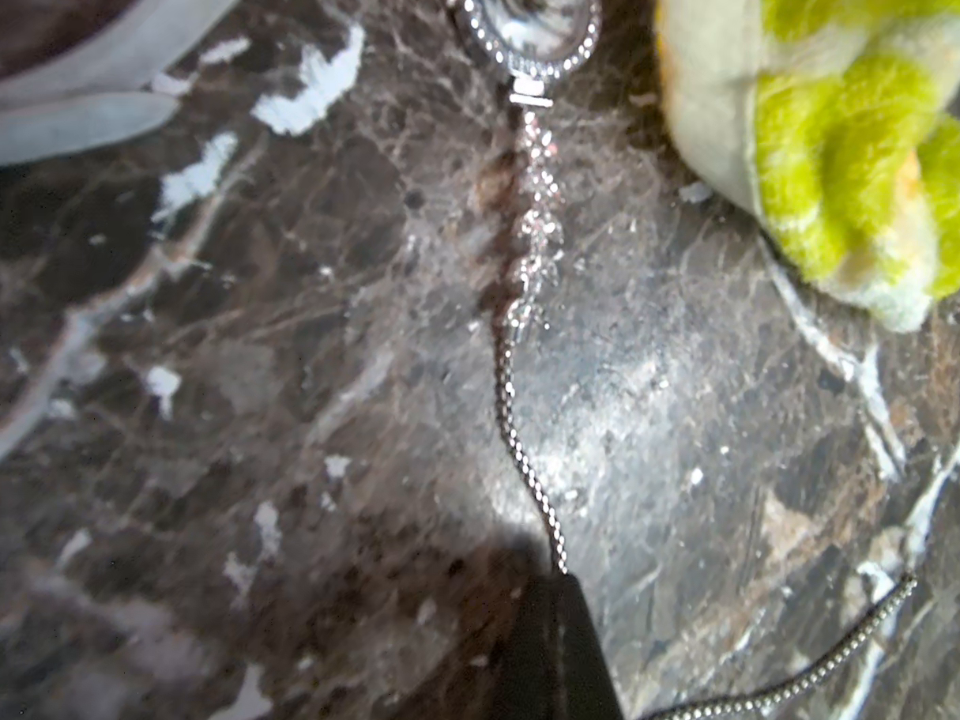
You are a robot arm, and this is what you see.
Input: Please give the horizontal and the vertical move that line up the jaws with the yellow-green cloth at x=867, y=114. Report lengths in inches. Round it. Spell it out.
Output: right by two inches / up by three inches
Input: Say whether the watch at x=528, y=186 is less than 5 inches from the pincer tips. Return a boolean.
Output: true
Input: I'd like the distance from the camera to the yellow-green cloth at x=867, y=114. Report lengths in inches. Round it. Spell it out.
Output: four inches
